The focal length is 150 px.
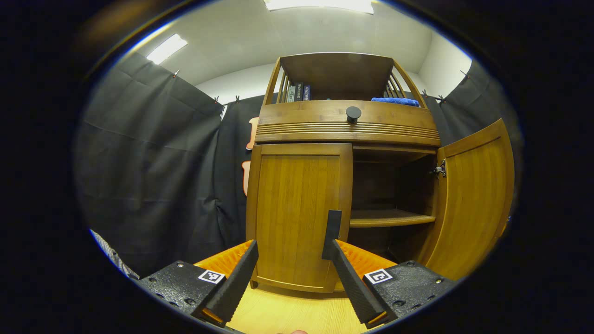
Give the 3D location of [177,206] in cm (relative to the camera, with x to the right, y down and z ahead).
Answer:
(-75.7, 26.6, 71.0)

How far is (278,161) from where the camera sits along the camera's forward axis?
1.305 ft

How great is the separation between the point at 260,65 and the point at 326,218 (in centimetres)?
270.1

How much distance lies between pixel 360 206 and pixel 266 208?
18.35 inches

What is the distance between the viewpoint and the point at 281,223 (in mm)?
369

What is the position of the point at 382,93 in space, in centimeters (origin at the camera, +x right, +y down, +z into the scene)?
(54.1, -53.9, 69.1)

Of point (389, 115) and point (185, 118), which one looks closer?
point (389, 115)

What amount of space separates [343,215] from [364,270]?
26.8cm

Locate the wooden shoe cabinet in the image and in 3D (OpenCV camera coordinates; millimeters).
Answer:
(345, 125), at (135, -137, 366)

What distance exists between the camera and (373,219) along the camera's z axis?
37.6cm

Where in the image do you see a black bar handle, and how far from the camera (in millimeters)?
(332,232), 301 millimeters

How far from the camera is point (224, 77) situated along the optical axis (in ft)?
6.581

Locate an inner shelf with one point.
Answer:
[390,217]

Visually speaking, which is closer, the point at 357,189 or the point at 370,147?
the point at 370,147

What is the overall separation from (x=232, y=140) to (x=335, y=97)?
84.8 cm

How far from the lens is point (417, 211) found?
1.255 ft

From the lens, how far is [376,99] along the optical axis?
391mm

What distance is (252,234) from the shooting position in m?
0.378

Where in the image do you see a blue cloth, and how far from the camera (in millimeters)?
(394,100), 357 millimeters

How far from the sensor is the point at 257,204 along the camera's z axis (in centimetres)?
39.0

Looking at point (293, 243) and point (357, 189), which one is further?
point (357, 189)
